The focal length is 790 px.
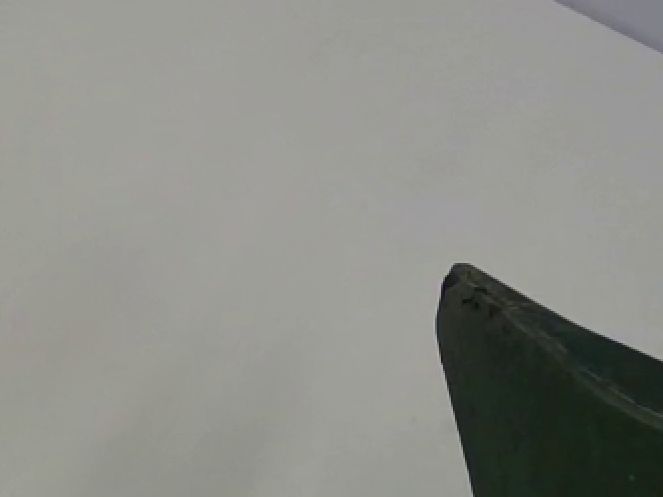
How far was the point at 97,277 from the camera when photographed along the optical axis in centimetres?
45.3

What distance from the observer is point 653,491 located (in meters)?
0.081

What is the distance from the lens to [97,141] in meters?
0.499

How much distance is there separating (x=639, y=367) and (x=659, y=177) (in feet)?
1.686

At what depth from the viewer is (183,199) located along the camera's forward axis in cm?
49.0

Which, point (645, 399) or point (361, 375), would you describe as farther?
point (361, 375)

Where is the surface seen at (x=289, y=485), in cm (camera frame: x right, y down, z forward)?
(-2.3, 12.3, 41.9)

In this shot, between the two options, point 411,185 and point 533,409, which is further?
point 411,185

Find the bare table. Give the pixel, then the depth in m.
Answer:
(219, 283), 0.467 m

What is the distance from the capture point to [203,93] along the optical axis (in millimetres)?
534

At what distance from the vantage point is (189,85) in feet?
1.758

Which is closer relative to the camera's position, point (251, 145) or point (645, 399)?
point (645, 399)

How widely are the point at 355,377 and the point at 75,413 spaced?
15.6 cm

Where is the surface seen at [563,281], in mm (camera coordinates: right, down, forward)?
(143, 19, 515)

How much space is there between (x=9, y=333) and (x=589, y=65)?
0.463 meters

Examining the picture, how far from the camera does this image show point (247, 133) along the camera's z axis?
52.5cm

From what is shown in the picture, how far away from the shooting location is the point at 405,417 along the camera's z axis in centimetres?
45.0

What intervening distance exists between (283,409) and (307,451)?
0.025 m
